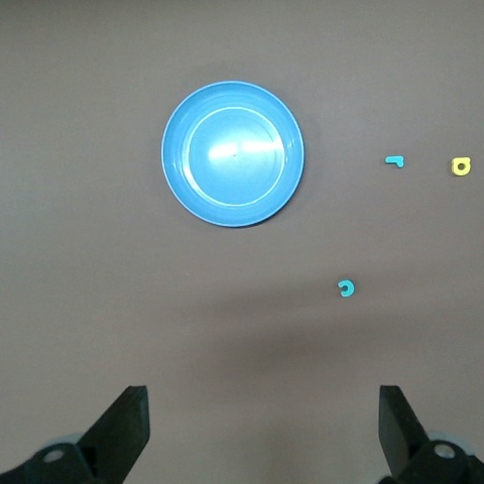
alignment offset from the tool axis to the blue plate at <231, 146> = 72mm left, 168mm up
the blue plate at <231, 146> forward separation from the gripper tips along the gripper's pointing direction = 403mm
